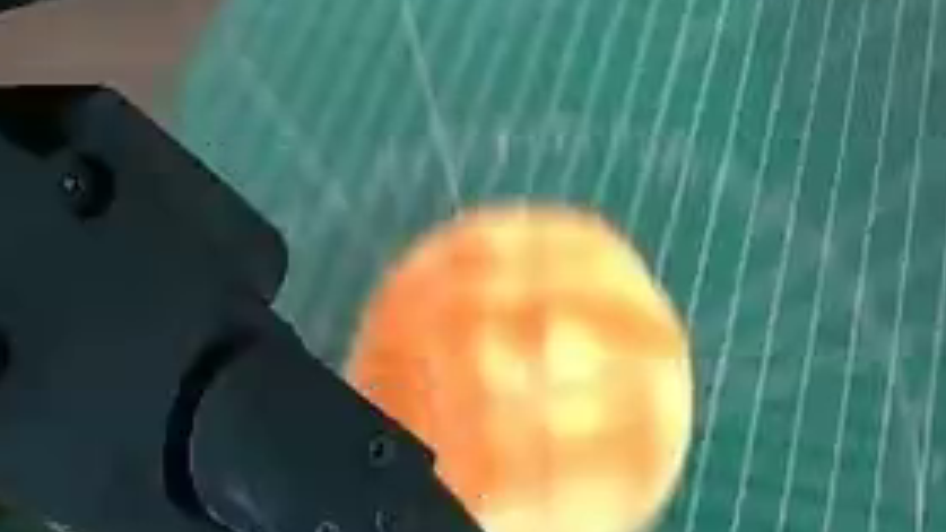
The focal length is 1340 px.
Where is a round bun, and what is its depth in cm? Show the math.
Position in the image: (527, 343)
Edge pixels: (427, 234), (657, 514)
Size in the image = sqrt((657 - 427)^2 + (514 - 234)^2) = 362 px
Real size: about 7.7 cm
Distance = focal length * real size / size in the image = 1340 * 7.7 / 362 = 28.5 cm
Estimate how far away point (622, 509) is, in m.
0.268
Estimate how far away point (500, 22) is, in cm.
37.8
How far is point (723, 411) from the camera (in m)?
0.305
